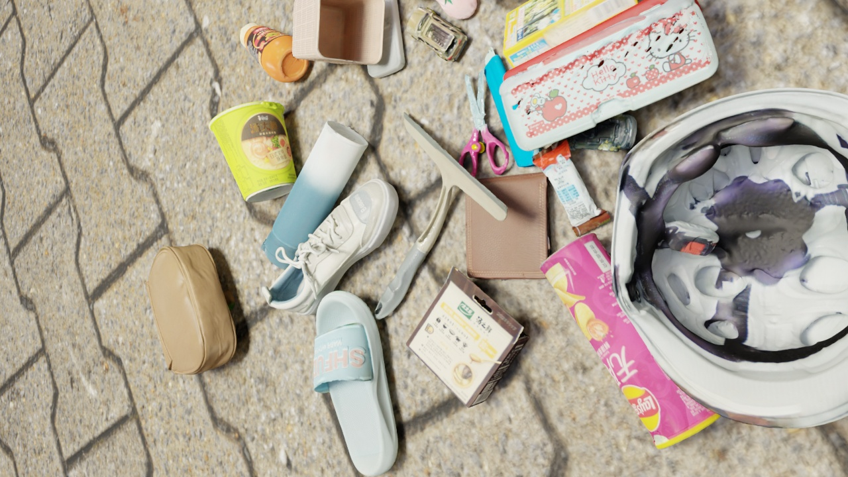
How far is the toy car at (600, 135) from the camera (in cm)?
64.9
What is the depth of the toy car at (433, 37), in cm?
76.2
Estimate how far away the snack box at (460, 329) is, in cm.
71.8
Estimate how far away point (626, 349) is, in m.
0.58
